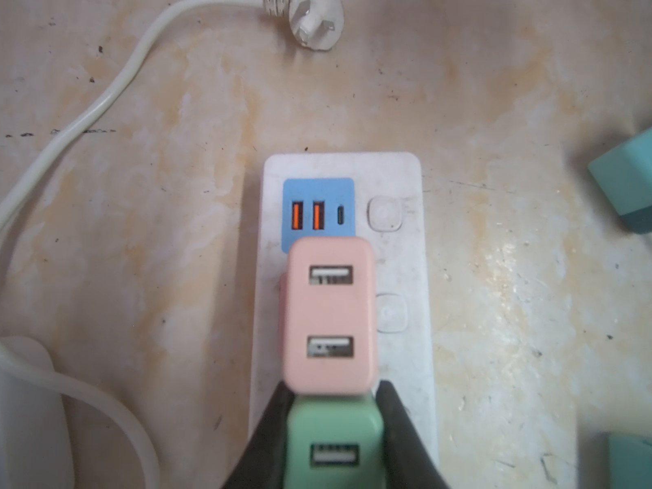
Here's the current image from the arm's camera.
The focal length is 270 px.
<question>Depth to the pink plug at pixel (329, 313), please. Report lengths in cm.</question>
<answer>Roughly 7.5 centimetres</answer>
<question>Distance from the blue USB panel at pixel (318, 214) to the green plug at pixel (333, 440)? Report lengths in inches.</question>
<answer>Roughly 3.3 inches</answer>
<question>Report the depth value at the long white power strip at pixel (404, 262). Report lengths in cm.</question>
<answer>Roughly 12.2 centimetres</answer>
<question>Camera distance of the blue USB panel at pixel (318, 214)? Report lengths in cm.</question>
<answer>Roughly 12.8 centimetres</answer>
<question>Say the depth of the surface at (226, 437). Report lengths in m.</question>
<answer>Roughly 0.142 metres</answer>
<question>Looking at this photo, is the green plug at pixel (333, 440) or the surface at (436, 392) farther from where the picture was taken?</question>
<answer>The surface at (436, 392)</answer>
